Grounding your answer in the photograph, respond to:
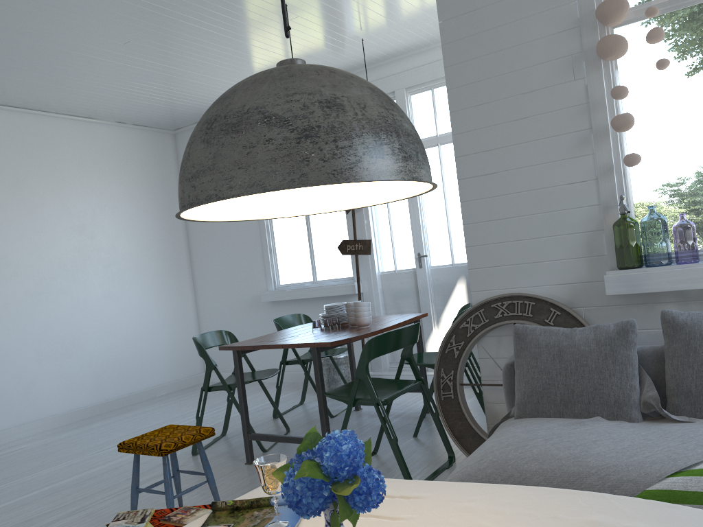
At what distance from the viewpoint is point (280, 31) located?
568cm

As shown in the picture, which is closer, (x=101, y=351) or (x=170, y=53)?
(x=170, y=53)

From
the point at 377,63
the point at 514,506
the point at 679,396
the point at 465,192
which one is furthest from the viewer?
the point at 377,63

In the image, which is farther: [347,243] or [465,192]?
[347,243]

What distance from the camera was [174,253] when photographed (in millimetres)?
8620

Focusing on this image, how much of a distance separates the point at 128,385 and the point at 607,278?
6322 millimetres

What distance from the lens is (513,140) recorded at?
3.78 meters

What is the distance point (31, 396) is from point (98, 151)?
3.11 meters

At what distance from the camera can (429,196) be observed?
6.76 meters

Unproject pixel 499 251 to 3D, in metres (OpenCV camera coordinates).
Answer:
(0.94, -0.15, 3.88)

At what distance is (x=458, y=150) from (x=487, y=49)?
643mm

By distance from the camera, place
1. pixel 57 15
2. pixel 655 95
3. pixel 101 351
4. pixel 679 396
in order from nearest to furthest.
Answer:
pixel 679 396 < pixel 655 95 < pixel 57 15 < pixel 101 351

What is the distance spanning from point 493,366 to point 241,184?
314 centimetres

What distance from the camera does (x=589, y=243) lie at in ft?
11.8

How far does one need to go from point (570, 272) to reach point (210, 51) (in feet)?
13.6

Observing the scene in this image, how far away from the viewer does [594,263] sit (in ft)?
11.7

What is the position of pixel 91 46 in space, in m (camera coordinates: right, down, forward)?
(-2.34, -2.06, 5.49)

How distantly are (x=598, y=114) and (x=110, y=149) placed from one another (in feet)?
20.9

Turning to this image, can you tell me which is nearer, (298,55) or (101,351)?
(298,55)

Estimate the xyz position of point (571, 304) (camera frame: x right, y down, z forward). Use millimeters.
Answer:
(1325, 179, 3666)

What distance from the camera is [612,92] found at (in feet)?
10.9

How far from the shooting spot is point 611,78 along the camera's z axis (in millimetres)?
3466

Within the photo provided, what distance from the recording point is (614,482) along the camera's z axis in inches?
91.6
